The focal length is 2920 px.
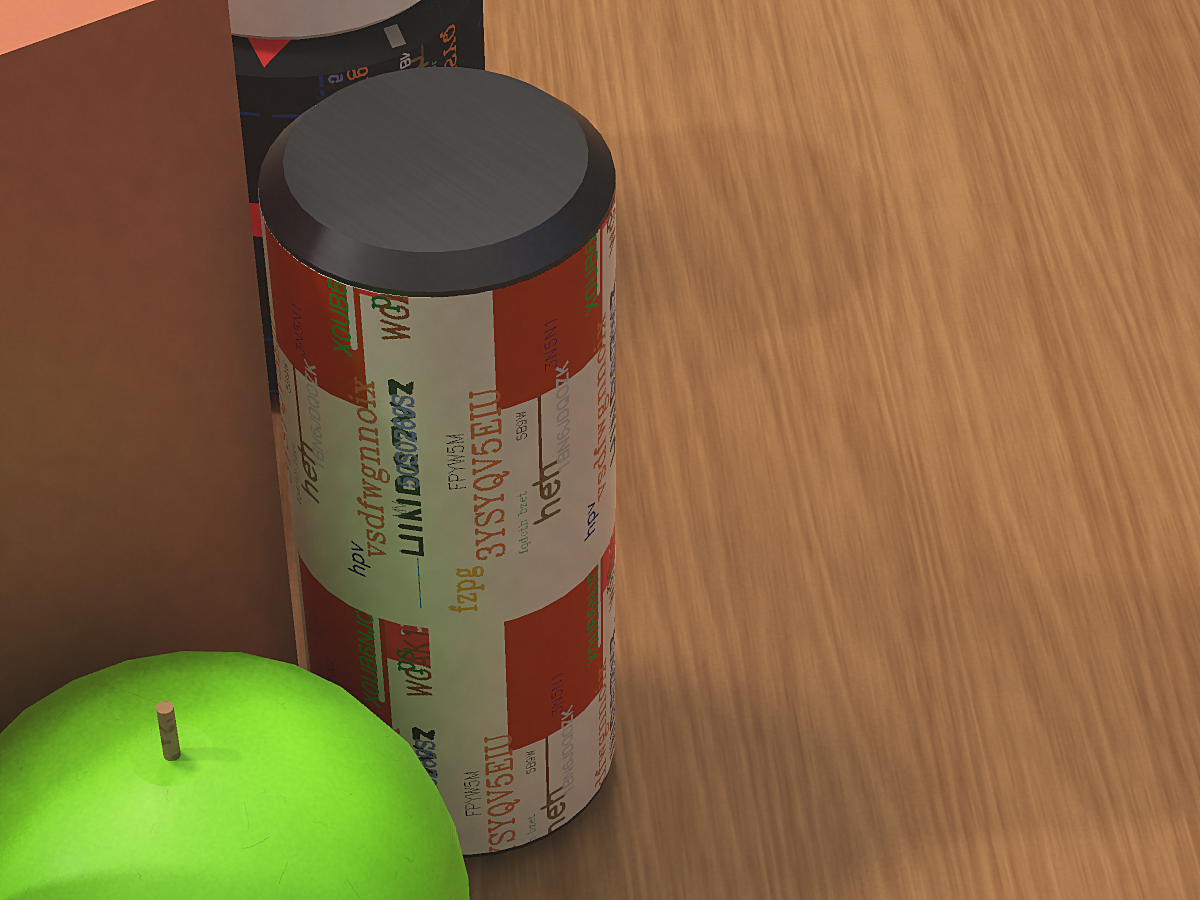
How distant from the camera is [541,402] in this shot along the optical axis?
1.427 ft

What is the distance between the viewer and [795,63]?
67.7cm

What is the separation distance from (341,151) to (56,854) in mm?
110

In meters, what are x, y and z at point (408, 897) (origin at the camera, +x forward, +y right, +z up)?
(0.425, -0.028, -0.065)

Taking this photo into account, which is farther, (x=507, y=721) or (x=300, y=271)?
(x=507, y=721)

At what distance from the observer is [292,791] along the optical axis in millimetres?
419

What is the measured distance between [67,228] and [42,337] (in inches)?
0.72

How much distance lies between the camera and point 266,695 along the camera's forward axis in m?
0.433

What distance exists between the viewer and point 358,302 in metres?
0.418

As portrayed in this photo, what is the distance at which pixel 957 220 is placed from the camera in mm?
634

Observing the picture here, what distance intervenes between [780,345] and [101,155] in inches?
8.83

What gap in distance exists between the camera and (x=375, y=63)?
1.751 ft

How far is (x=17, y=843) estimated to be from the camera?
41.7 centimetres

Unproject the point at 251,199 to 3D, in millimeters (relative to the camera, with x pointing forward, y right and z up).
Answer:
(551, -66, 47)

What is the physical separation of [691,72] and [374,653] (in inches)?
9.61

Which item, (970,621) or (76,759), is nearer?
(76,759)

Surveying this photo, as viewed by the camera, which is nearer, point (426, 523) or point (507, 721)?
point (426, 523)

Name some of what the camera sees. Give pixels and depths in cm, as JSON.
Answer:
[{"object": "can", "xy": [455, 428], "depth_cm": 43.2}]
